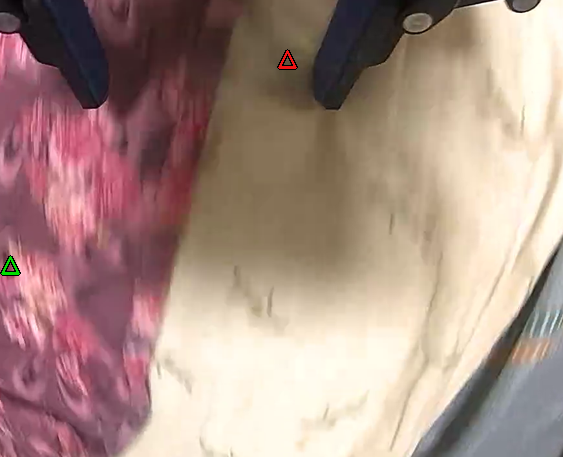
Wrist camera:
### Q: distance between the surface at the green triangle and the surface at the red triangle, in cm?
14.5 cm

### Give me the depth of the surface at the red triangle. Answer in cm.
11.7 cm

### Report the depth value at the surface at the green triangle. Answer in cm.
14.8 cm

